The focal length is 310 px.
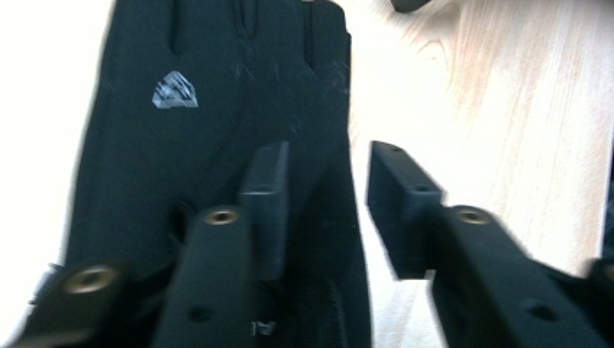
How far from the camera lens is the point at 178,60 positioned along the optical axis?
132 millimetres

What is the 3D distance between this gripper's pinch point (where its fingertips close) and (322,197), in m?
0.009

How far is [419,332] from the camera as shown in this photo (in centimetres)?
12.6

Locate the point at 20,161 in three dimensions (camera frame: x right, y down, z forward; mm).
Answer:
(-110, -4, 120)

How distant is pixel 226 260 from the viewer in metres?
0.061

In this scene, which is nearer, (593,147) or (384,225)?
(384,225)

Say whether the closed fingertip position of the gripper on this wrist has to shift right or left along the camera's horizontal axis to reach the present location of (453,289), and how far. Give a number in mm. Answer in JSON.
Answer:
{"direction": "right", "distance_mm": 21}

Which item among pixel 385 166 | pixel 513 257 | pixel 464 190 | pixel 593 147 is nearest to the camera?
pixel 513 257

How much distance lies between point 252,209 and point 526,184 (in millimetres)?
151

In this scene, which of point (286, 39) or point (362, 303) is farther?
point (286, 39)

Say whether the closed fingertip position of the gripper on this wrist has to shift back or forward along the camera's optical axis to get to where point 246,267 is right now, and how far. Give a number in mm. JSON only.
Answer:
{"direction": "back", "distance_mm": 53}

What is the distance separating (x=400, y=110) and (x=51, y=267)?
16.2cm

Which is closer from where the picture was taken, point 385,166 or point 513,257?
point 513,257

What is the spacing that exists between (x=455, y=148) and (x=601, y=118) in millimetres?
107

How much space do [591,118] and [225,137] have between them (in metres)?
0.213

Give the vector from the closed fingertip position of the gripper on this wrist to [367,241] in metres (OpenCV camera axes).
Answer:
(0.014, 0.021, 0.015)

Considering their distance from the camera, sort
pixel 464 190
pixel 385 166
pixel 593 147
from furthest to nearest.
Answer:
1. pixel 593 147
2. pixel 464 190
3. pixel 385 166

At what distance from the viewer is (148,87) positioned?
12.5 centimetres

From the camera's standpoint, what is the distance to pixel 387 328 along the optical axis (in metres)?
0.125

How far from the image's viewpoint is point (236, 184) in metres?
0.121

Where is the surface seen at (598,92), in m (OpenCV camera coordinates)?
(0.184, -0.051, 0.195)

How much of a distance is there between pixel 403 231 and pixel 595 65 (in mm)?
222

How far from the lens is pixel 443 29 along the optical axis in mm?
191

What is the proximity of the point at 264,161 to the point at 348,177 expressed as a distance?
43 mm

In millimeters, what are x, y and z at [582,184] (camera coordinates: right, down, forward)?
(149, 6, 167)

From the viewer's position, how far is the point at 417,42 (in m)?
0.183

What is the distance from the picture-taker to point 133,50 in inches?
5.05
